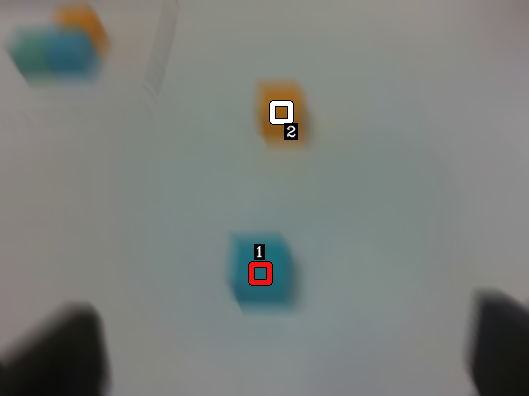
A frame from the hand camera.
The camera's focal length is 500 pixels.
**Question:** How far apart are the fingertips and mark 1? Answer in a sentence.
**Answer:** Distance from the claw tips to mark 1 is estimated at 24.3 centimetres.

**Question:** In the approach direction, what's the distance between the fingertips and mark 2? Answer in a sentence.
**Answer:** In the gripper's forward direction, the gap from the tips to mark 2 measures 37.1 centimetres.

